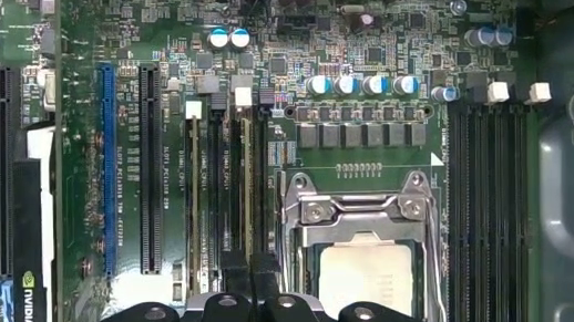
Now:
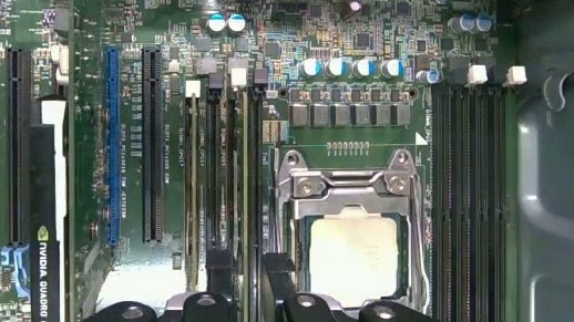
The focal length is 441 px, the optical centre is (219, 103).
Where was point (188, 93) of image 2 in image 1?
[189, 115]
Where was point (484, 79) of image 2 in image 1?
[506, 97]
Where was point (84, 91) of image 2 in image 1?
[74, 119]
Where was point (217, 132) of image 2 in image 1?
[220, 155]
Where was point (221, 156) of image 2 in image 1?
[223, 180]
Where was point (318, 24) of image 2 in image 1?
[327, 38]
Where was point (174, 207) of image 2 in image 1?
[174, 234]
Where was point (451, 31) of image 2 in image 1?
[468, 44]
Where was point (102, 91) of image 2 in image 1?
[96, 113]
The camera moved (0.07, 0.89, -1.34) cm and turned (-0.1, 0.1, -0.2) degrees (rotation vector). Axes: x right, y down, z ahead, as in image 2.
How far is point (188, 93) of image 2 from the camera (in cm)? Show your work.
Match in image 1: (189, 115)
Lens distortion: small
Corrected for the turn = (189, 115) rotated by (0.1, -0.1, 0.2) degrees = (188, 114)
Shift in y = 114 − 93 = 21 px
Pixels from centre = 114 − 103 = 11 px
Depth = (focal length × move down − pixels from centre × move ahead) / shift = (441 × 0.89 − 11 × (-1.34)) / 21 = (392.49 − (-14.74)) / 21 = 407.23 / 21 = 19.4 cm
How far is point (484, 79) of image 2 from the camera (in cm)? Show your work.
Match in image 1: (506, 97)
Lens distortion: small
Corrected for the turn = (506, 97) rotated by (0.1, -0.1, 0.2) degrees = (505, 97)
Shift in x = 505 − 484 = 21 px
Pixels from centre = 505 − 219 = 286 px
Depth = (focal length × move right − pixels from centre × move ahead) / shift = (441 × 0.07 − 286 × (-1.34)) / 21 = (30.87 − (-383.24)) / 21 = 414.11 / 21 = 19.7 cm
